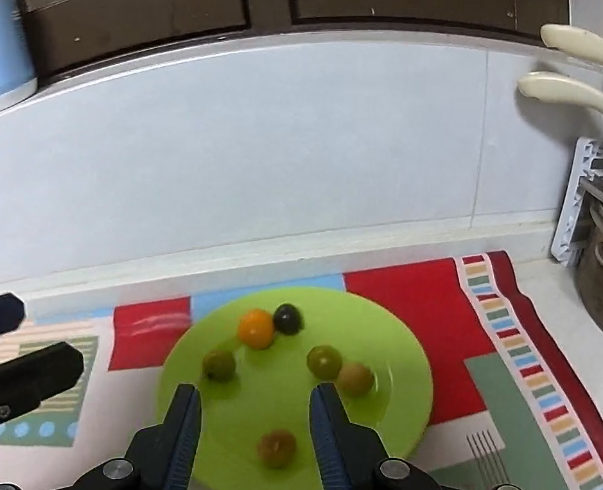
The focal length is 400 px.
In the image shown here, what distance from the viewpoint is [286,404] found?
29.5cm

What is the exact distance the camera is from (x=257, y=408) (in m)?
0.293

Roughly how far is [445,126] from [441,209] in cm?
9.2

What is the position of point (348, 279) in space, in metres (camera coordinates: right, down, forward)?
(0.048, 0.034, 0.402)

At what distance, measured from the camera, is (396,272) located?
0.406 m

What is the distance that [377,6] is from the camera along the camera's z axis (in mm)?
346

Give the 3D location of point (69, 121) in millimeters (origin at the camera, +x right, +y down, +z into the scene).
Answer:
(-201, -116, 296)

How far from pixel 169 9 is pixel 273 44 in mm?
116

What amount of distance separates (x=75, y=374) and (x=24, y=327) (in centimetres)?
34.3

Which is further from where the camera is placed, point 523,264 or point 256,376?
point 523,264

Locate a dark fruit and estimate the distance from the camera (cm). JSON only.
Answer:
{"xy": [288, 318], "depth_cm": 34.7}

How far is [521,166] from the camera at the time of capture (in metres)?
0.391

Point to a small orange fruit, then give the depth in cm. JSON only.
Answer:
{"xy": [255, 328], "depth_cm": 33.6}

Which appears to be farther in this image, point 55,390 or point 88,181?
point 88,181

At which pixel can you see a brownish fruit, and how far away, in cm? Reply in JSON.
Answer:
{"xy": [276, 448], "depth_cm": 23.7}

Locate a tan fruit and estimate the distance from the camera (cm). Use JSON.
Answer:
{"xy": [355, 379], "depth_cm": 29.1}

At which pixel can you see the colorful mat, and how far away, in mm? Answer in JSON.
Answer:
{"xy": [538, 360], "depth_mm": 315}

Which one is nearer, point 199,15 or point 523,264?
point 199,15

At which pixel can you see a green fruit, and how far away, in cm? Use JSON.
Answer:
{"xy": [219, 365], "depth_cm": 30.6}

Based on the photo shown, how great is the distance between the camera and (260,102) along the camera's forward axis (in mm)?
323

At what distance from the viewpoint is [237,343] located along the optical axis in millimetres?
345

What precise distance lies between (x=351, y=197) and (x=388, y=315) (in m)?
0.119

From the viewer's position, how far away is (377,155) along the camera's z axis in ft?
1.201
